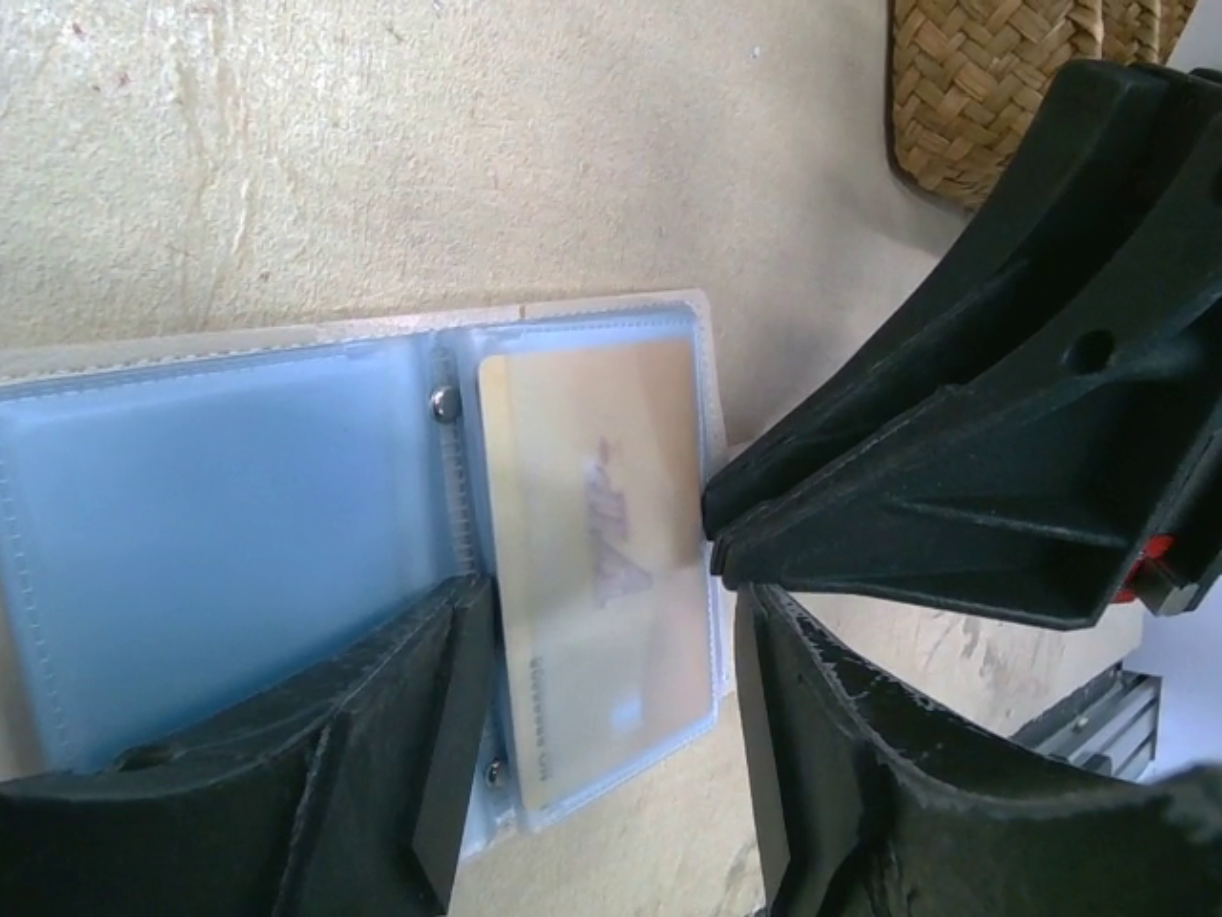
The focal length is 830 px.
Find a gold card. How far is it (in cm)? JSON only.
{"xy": [590, 411], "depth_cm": 15.9}
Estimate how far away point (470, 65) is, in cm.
14.8
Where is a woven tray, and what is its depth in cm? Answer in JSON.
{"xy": [978, 52], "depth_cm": 24.6}
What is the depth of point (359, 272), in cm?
13.5
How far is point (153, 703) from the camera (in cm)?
10.9
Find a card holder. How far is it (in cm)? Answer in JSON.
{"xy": [235, 501], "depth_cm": 11.6}
